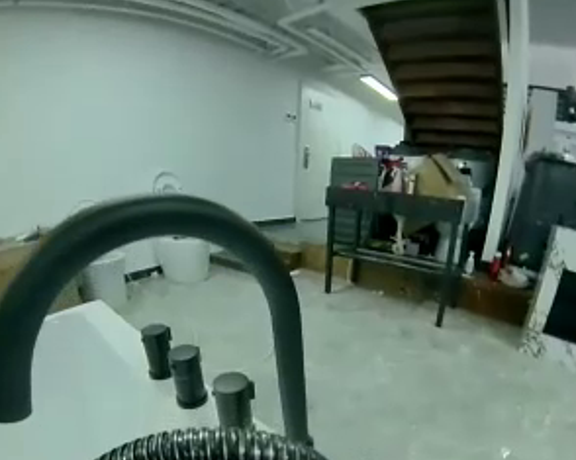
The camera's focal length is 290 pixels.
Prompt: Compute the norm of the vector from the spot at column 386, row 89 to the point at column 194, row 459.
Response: About 5.41m

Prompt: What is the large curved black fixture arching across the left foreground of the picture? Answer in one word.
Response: Faucet

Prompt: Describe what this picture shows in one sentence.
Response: A curved black faucet and three dark handles stand beside a white surface in a white-walled room with a cluttered dark stand under a staircase.

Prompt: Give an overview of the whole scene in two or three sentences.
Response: The view is of a room with white walls, a pale floor and exposed pipes along the ceiling, with a black faucet and a ribbed metallic hose in the foreground. Further back, a dark stand piled with assorted items sits below the underside of a staircase, near a white door. White bin-like containers stand by the left wall, and more clutter is on the right.

